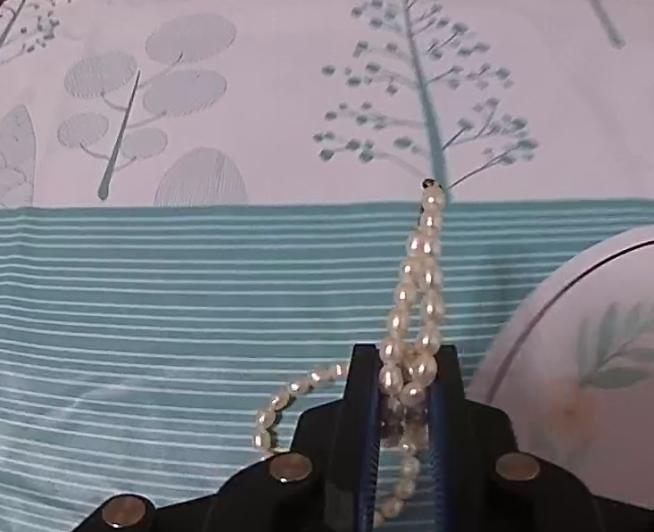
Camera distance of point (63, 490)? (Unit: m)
0.150

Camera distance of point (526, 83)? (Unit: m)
0.212

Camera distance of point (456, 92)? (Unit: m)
0.211

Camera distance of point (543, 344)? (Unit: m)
0.163

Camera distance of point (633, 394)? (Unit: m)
0.152

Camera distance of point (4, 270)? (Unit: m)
0.186

